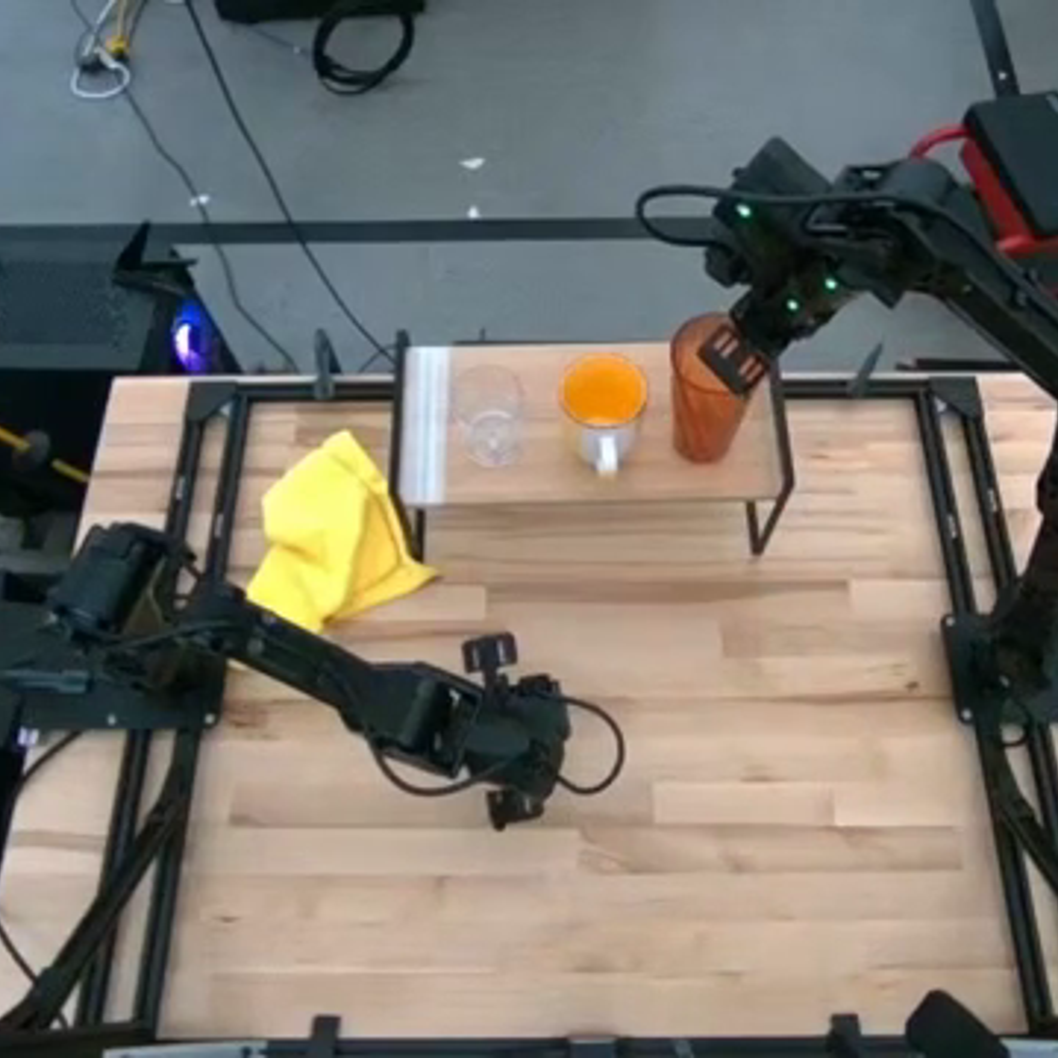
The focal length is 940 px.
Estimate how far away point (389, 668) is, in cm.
75.3
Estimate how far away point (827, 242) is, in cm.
64.9
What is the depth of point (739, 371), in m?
0.78
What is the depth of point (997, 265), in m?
0.64
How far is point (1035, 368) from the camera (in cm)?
66.0
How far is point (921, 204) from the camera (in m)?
0.62
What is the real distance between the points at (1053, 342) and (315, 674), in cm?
58.2
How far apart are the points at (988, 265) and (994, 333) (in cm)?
4.8
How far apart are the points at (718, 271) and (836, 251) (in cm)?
13.2
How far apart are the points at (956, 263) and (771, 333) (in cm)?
20.3
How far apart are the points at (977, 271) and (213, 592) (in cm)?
57.7
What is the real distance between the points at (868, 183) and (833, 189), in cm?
2.8
